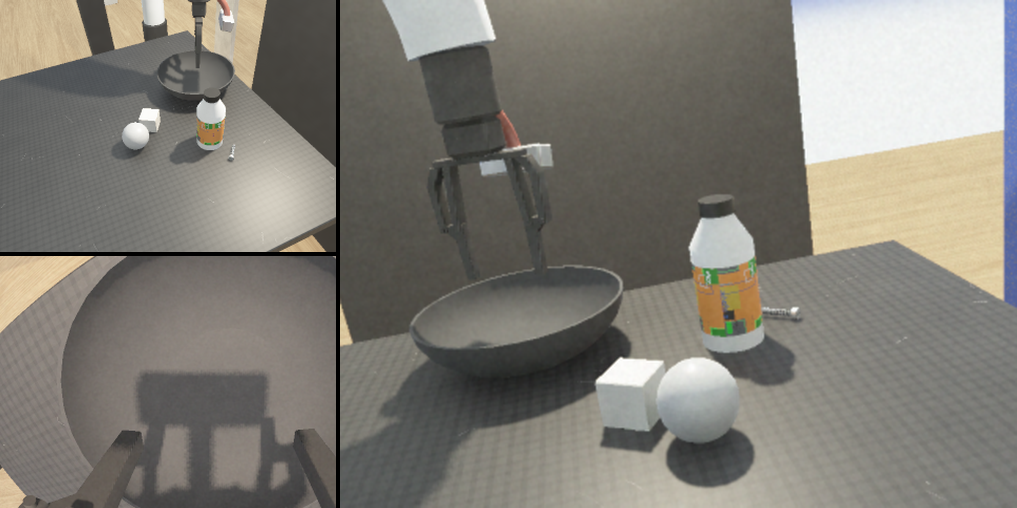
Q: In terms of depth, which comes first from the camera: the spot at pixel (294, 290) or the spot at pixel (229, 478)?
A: The spot at pixel (294, 290)
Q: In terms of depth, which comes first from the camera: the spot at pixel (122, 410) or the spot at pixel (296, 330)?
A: The spot at pixel (296, 330)
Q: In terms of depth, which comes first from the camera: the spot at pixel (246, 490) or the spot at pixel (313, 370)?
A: The spot at pixel (313, 370)
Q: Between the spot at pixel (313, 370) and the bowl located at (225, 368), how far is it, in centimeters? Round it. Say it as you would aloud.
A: Six centimetres
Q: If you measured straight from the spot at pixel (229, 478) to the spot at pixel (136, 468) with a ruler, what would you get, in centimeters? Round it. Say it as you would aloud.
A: Seven centimetres
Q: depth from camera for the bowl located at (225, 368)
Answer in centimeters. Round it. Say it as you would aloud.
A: Sixteen centimetres
